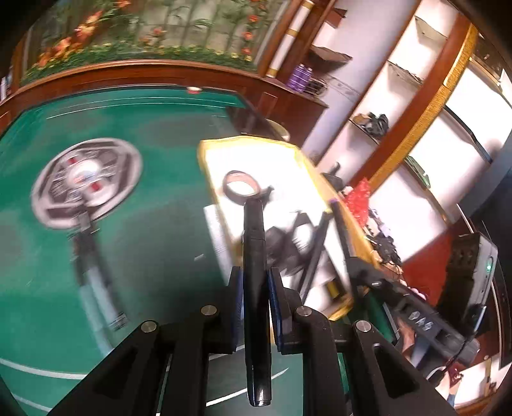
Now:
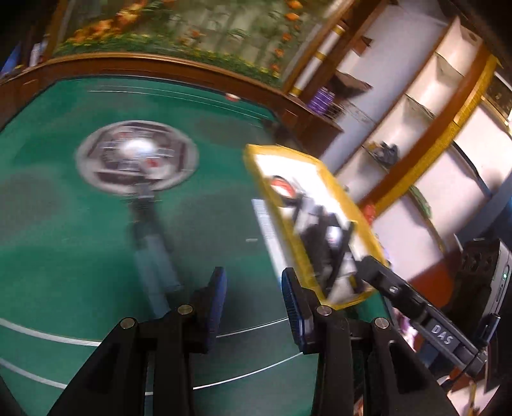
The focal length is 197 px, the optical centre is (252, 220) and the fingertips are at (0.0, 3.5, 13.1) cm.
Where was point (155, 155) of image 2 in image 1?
[98, 176]
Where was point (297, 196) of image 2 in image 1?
[264, 190]
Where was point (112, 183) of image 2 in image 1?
[60, 218]
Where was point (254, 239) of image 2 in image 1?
[204, 256]
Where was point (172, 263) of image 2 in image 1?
[110, 297]
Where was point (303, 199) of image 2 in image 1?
[270, 194]
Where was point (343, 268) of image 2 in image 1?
[317, 275]
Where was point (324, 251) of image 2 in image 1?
[292, 257]
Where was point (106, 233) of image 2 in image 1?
[55, 272]
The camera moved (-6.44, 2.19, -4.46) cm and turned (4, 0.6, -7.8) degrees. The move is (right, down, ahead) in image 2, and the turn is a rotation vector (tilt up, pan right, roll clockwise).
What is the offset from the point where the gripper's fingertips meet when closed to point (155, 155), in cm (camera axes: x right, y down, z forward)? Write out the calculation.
Match in image 1: (98, 176)
Lens distortion: too large to triangulate
Depth by eye ≈ 26.1 cm
Right of the camera ≈ -14.9 cm
Down from the camera ≈ -10.0 cm
From the fingertips = (right, down, depth) − fingertips = (-14.9, -10.0, 26.1) − (0.0, 3.5, 13.1) = (-14.9, -13.5, 13.0) cm
Is that point where the fingertips would close? no
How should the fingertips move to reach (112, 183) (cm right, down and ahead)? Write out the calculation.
Match in image 1: (60, 218)
Lens distortion: too large to triangulate
Depth by eye ≈ 19.9 cm
Right of the camera ≈ -17.7 cm
Down from the camera ≈ -4.7 cm
From the fingertips = (right, down, depth) − fingertips = (-17.7, -4.7, 19.9) − (0.0, 3.5, 13.1) = (-17.7, -8.2, 6.8) cm
Is that point where the fingertips would close? no
